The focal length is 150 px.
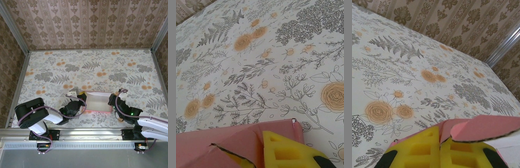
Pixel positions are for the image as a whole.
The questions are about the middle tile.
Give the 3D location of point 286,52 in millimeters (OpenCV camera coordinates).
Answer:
(45, -53, 257)

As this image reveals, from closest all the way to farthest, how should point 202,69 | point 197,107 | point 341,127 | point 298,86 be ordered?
point 341,127, point 298,86, point 197,107, point 202,69

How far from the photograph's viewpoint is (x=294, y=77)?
22.8 cm

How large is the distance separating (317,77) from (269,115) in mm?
85

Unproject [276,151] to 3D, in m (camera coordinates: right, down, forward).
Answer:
(0.007, 0.031, 0.070)

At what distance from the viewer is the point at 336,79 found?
0.198m

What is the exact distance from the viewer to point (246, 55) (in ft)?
0.987

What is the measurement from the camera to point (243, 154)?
66mm

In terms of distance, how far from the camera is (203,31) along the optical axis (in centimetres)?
44.4

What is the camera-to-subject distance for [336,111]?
7.09 inches

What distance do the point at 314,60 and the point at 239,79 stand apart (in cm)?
13.3

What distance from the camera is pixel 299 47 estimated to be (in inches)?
9.86

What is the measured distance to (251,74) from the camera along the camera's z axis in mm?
272

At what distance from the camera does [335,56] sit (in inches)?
8.40

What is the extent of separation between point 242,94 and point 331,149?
152mm

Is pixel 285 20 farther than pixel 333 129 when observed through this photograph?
Yes

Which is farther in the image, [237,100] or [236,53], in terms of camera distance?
[236,53]

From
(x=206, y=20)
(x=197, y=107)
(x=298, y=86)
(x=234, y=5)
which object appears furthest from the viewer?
(x=206, y=20)

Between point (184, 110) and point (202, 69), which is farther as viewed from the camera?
point (202, 69)

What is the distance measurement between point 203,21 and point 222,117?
14.06 inches

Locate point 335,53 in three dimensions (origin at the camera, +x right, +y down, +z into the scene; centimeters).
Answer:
(10.7, -4.2, 21.5)

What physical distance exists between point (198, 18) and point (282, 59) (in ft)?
1.313

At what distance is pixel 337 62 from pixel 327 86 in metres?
0.039
